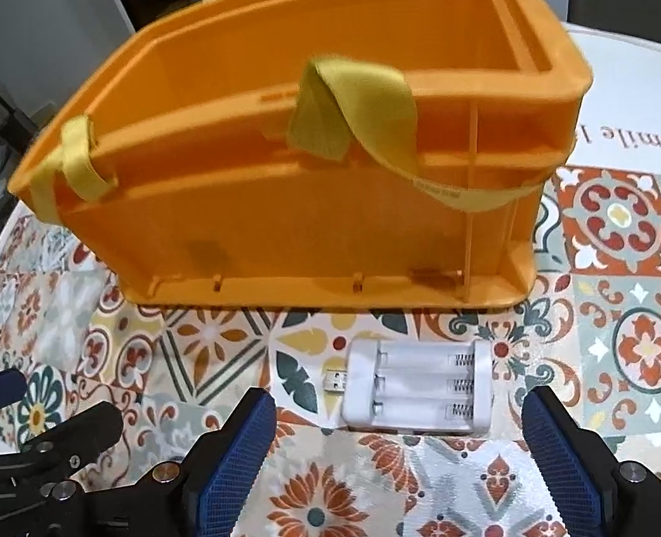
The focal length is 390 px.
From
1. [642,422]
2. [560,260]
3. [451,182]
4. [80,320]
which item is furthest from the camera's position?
[80,320]

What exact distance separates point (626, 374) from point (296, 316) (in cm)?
20.0

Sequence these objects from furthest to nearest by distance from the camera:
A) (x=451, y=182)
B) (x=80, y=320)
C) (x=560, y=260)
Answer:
(x=80, y=320) → (x=560, y=260) → (x=451, y=182)

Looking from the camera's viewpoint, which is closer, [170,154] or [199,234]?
[170,154]

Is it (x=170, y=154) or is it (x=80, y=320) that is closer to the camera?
(x=170, y=154)

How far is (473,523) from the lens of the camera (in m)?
0.15

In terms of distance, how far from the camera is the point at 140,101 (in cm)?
26.7

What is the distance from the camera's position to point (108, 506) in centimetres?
6.8

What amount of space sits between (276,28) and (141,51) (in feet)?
0.38

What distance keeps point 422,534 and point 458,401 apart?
0.236 ft

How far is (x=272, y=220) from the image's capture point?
7.18 inches

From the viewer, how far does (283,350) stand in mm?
232

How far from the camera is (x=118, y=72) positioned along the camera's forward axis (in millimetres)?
244

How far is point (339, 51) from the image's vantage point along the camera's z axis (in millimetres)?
262

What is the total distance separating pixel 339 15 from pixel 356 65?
18.8 centimetres

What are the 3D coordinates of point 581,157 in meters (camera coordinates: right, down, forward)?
(0.191, -0.091, 0.252)

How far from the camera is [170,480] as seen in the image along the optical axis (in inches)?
2.96

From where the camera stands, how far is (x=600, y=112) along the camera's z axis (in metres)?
0.28

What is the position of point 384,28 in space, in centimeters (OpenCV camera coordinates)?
(3.1, -17.1, 24.0)

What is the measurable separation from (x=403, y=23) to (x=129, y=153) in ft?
0.66

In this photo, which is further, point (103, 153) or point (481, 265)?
point (481, 265)

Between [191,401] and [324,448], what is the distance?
3.70 inches

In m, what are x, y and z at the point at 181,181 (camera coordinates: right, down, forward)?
(-0.063, -0.036, 0.154)
